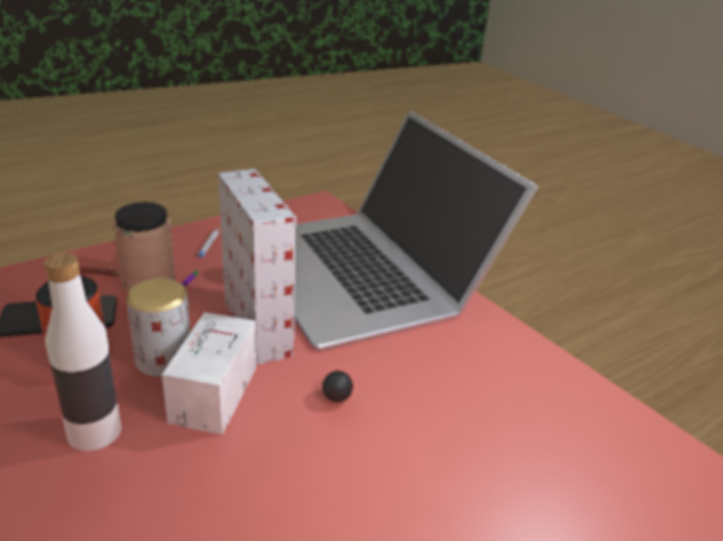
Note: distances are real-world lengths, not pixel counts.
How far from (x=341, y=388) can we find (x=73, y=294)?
1.081ft

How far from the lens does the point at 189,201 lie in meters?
2.754

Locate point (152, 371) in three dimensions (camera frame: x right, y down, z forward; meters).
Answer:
(-0.268, 0.130, 0.819)

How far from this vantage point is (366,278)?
3.429 feet

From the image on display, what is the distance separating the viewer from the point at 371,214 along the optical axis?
1207 mm

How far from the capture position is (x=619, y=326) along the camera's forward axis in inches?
85.17

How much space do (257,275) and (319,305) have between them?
0.198m

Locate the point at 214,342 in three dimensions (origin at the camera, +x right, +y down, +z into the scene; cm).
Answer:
(-17.8, 8.7, 77.6)

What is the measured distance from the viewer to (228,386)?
2.452ft

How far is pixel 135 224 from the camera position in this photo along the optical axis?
91.5 cm

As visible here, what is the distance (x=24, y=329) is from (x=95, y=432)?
264 mm

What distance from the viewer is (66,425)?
0.705 meters

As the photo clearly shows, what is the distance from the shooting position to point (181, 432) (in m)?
0.751

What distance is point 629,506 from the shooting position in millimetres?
712

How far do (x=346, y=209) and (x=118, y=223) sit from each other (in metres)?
0.489

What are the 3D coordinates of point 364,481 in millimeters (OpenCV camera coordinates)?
(3, 230, 712)

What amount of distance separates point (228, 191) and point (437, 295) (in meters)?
0.372

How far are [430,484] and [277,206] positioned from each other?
0.368 metres
